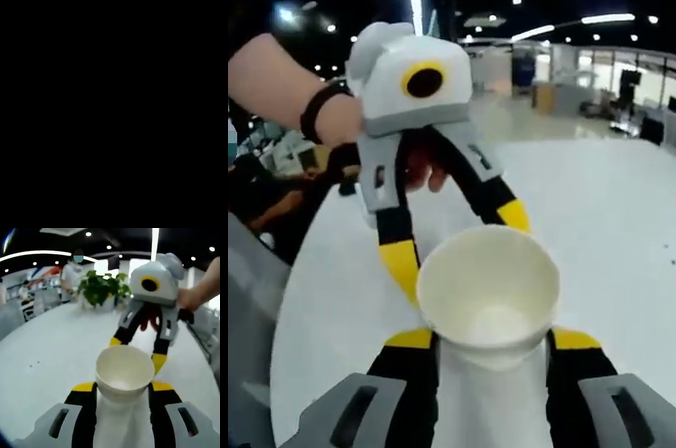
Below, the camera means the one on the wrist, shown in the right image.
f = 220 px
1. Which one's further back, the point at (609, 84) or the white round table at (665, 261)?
The point at (609, 84).
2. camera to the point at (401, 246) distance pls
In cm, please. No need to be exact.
13cm.
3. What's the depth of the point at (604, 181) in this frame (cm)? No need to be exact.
37cm.
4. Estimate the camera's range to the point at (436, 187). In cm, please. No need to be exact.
19cm.
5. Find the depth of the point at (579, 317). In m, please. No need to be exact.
0.18m.
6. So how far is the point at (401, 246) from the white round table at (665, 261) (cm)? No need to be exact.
33cm.
